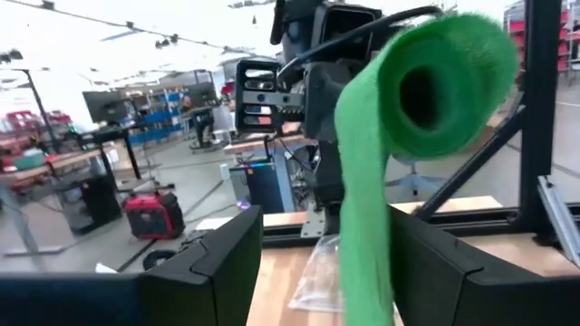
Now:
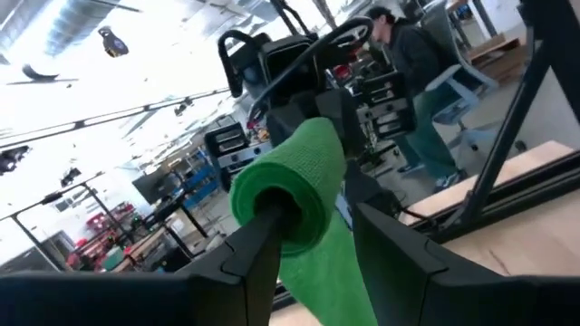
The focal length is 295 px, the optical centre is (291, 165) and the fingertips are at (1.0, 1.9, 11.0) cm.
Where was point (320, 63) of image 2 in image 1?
[373, 42]
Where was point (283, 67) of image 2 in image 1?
[340, 31]
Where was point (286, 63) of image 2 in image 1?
[345, 30]
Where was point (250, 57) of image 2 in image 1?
[305, 10]
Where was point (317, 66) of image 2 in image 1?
[370, 43]
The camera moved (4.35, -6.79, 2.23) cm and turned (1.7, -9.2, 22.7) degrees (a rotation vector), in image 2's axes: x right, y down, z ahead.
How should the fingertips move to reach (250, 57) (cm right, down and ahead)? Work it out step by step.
Same point in image 1: (305, 10)
Lens distortion: small
With the camera's turn undone = (305, 10) rotated by (-1.7, 9.2, -22.7) degrees = (292, 18)
Parallax in x = 292 - 250 = 42 px
Pixels from centre = 292 - 291 = 1 px
Depth = (focal length · move right - pixels from centre · move ahead) / parallax = (295 · 4.35 - 1 · 2.23) / 42 = (1283.25 - 2.23) / 42 = 1281.02 / 42 = 30.5 cm
Right of the camera = (x - centre x) · depth / focal length = (250 - 291) · 30.5 / 295 = -4.2 cm
Down from the camera = (y - centre y) · depth / focal length = (57 - 165) · 30.5 / 295 = -11.2 cm
Offset = (right, down, depth) - fingertips = (-4.2, -11.2, 30.5) - (1.0, 1.9, 11.0) = (-5.2, -13.1, 19.5) cm
If I closed now, would that point be between the fingertips? no
